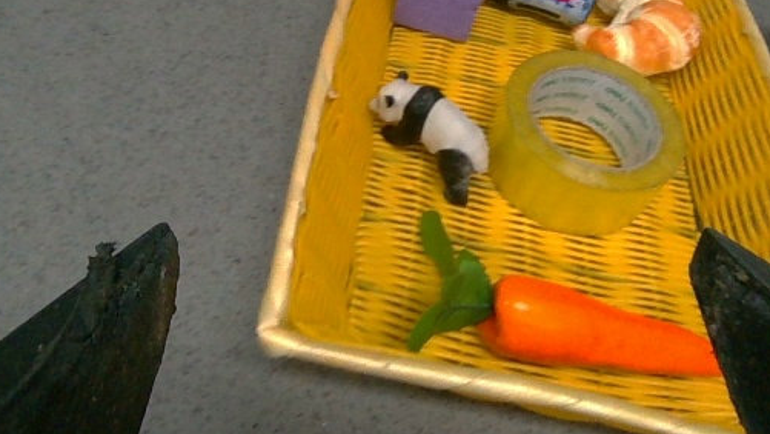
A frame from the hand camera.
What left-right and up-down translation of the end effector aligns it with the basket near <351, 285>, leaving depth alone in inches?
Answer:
left by 0.8 inches, then down by 6.4 inches
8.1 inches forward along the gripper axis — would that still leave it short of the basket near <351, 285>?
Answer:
nope
